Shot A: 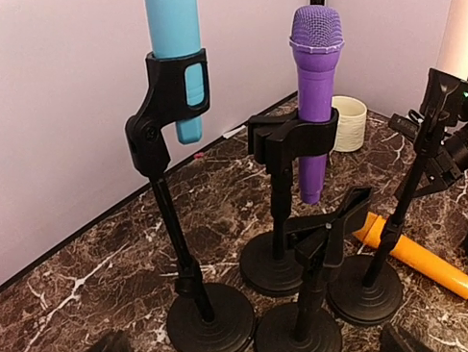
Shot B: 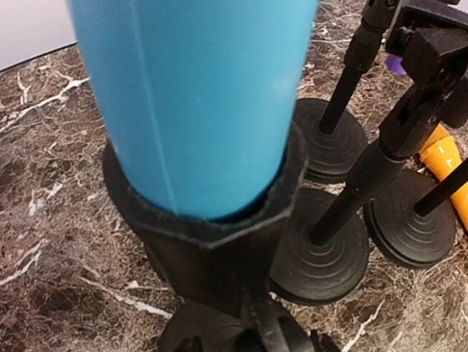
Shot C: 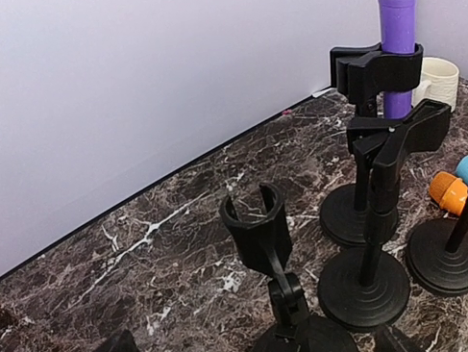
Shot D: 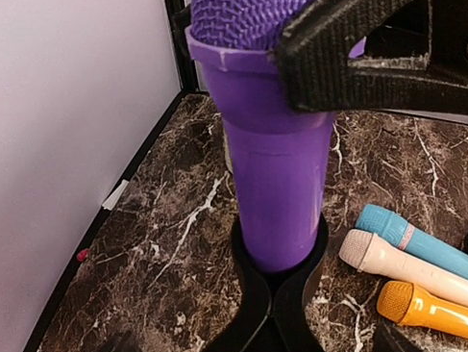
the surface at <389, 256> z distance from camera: 33.8 cm.
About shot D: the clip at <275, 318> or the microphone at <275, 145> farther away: The clip.
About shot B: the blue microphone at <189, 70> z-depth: 3.6 cm.
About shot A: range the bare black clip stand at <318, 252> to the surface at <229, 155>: 47.2 cm.
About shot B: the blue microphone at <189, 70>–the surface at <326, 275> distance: 25.2 cm.
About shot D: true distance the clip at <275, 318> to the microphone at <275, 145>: 6.8 cm.
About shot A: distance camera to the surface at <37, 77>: 39.5 cm.
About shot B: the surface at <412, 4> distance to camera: 10.1 cm.
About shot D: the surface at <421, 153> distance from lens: 49.7 cm.
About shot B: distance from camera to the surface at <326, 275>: 25.6 cm.
